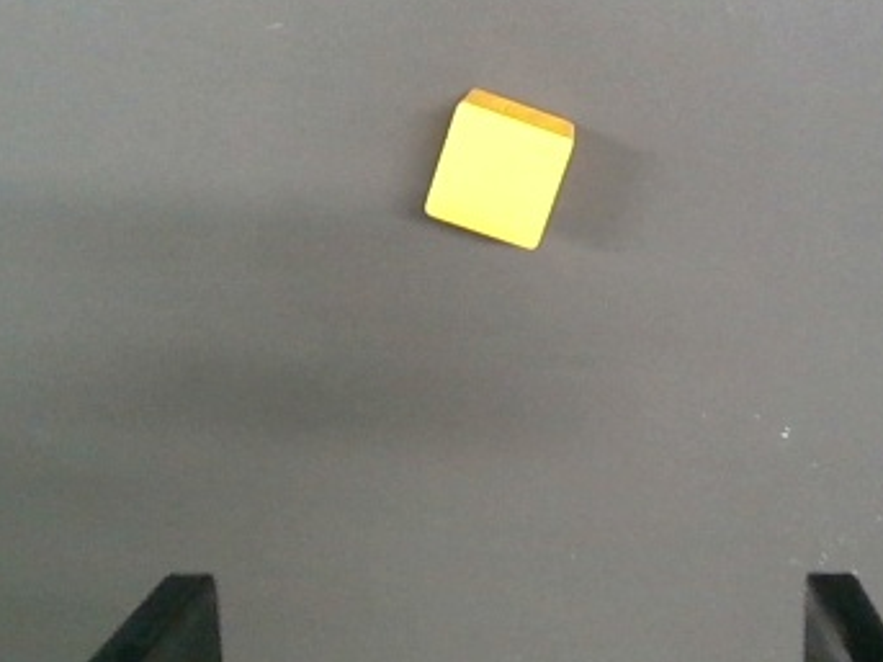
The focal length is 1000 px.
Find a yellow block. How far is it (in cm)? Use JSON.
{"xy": [503, 163], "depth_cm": 41.2}
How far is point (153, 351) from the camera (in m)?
0.49
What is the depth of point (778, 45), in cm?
44.6
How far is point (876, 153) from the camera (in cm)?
45.8
